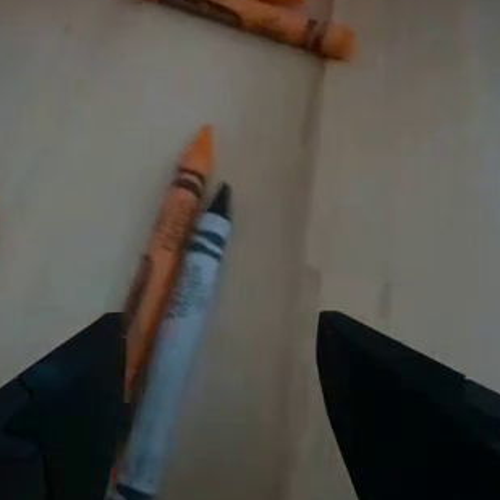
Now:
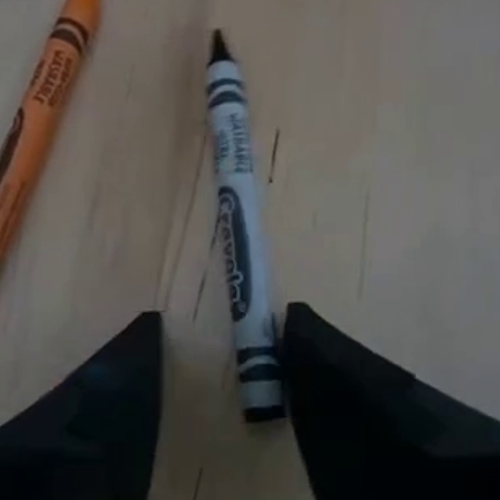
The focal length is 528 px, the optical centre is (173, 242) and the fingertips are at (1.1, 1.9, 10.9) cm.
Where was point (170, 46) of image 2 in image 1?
[280, 201]
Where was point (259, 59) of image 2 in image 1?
[361, 217]
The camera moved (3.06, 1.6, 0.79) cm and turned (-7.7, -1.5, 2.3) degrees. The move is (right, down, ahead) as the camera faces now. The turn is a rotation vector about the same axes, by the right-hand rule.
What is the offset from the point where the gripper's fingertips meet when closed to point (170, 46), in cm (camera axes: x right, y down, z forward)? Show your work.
In image 1: (280, 201)
Lens distortion: small
With the camera's turn undone = (280, 201) rotated by (7.7, 1.5, -2.3) degrees = (294, 123)
Shift in x = 294 - 170 = 124 px
Pixels from centre = 294 - 173 = 121 px
Depth = (focal length * move right - pixels from centre * move ahead) / shift = (528 * 3.06 - 121 * 0.79) / 124 = (1615.68 - 95.59) / 124 = 1520.09 / 124 = 12.3 cm
Right of the camera = (x - centre x) * depth / focal length = (170 - 173) * 12.3 / 528 = -0.1 cm
Down from the camera = (y - centre y) * depth / focal length = (46 - 242) * 12.3 / 528 = -4.6 cm
From the fingertips = (right, down, depth) - fingertips = (-0.1, -4.6, 12.3) - (1.1, 1.9, 10.9) = (-1.2, -6.5, 1.4) cm
Between the fingers? no
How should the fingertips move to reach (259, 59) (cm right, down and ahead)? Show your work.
In image 1: (361, 217)
Lens distortion: small
With the camera's turn undone = (361, 217) rotated by (7.7, 1.5, -2.3) degrees = (377, 136)
Shift in x = 377 - 259 = 118 px
Pixels from centre = 377 - 173 = 204 px
Depth = (focal length * move right - pixels from centre * move ahead) / shift = (528 * 3.06 - 204 * 0.79) / 118 = (1615.68 - 161.16) / 118 = 1454.52 / 118 = 12.3 cm
Right of the camera = (x - centre x) * depth / focal length = (259 - 173) * 12.3 / 528 = 2.0 cm
Down from the camera = (y - centre y) * depth / focal length = (59 - 242) * 12.3 / 528 = -4.3 cm
From the fingertips = (right, down, depth) - fingertips = (2.0, -4.3, 12.3) - (1.1, 1.9, 10.9) = (0.9, -6.2, 1.4) cm
Between the fingers? no
